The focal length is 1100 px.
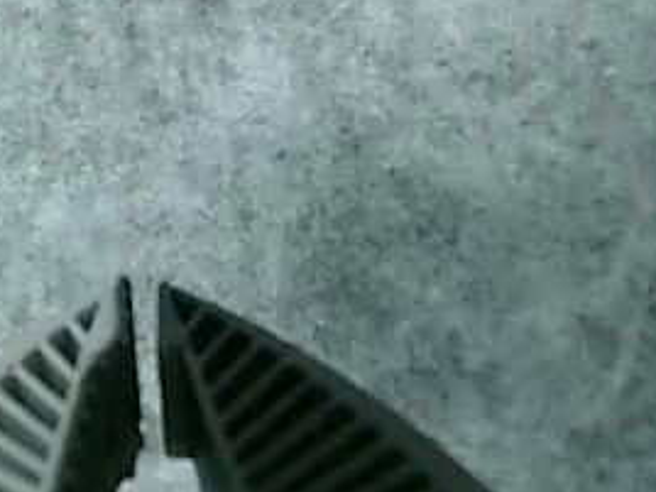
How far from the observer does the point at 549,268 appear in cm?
15.2

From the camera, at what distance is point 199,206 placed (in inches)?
6.31

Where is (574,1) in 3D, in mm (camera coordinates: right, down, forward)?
(34, -34, 154)

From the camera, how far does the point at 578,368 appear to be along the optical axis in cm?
15.0

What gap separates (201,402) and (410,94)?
0.07 m

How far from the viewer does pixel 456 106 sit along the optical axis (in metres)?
0.15

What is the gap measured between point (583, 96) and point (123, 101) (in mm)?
67

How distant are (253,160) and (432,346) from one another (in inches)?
1.44

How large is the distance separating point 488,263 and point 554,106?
2.3 centimetres

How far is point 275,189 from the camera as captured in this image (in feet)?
0.52

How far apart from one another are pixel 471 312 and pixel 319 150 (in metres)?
0.03

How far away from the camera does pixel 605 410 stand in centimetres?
15.0

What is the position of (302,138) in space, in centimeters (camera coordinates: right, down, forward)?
(-0.4, -1.6, 15.9)

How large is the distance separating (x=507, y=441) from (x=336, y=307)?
0.03 metres

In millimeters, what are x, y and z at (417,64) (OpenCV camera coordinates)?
(13, -26, 157)

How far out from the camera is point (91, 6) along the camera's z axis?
165mm

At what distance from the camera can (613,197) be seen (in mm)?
151

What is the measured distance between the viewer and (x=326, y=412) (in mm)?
102
